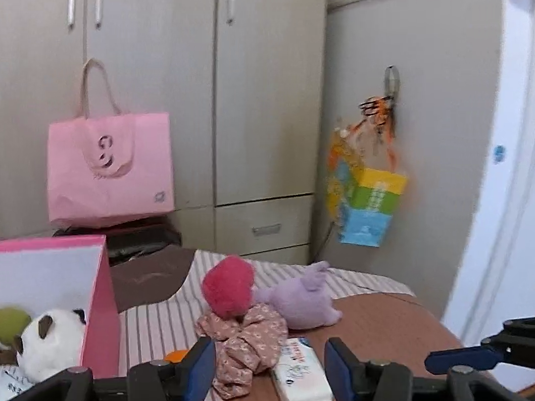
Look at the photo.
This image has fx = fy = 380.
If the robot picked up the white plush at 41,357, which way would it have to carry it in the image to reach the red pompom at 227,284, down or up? up
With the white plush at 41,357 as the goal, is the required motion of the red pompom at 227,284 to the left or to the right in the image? left
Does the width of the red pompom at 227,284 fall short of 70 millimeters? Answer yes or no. yes
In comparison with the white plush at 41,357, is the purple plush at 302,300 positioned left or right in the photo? right
